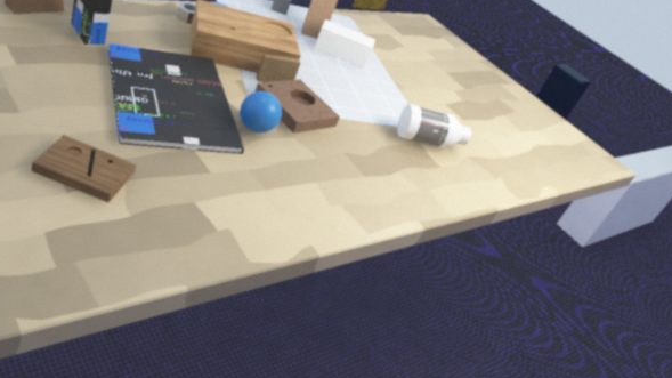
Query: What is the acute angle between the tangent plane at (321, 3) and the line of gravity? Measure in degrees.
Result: 14°
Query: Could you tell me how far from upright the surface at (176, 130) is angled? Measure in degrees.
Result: 90°
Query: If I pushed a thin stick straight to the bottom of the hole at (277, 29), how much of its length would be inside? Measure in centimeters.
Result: 0.5 centimetres
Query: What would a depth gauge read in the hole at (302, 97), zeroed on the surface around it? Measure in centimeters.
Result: 1.3 centimetres
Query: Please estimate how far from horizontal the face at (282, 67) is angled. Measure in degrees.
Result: 90°
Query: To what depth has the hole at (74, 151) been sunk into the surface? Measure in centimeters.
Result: 0.3 centimetres
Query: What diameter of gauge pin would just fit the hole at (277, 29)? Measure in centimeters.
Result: 5.1 centimetres
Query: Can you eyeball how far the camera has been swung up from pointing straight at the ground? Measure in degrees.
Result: 56°
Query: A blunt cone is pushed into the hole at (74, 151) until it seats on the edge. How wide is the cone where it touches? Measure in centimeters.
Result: 1.6 centimetres
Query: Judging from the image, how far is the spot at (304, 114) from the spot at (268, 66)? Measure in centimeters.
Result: 11.4 centimetres
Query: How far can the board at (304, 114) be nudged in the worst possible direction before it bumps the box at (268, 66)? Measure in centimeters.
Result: 0.8 centimetres
